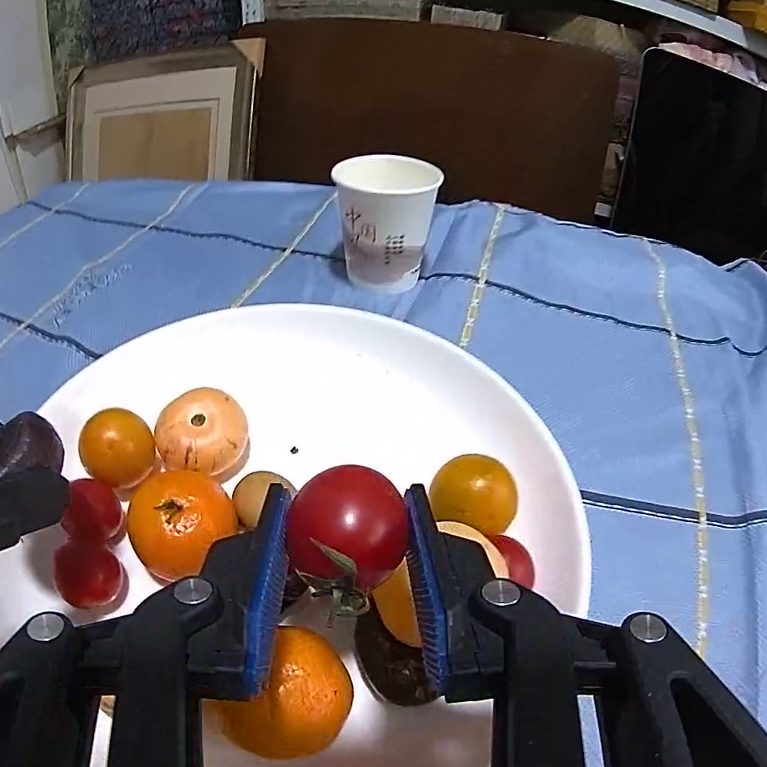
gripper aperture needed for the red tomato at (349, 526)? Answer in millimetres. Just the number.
29
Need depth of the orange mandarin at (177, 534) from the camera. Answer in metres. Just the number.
0.166
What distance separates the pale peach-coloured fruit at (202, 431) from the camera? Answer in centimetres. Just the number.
20.8
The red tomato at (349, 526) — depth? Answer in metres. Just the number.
0.102
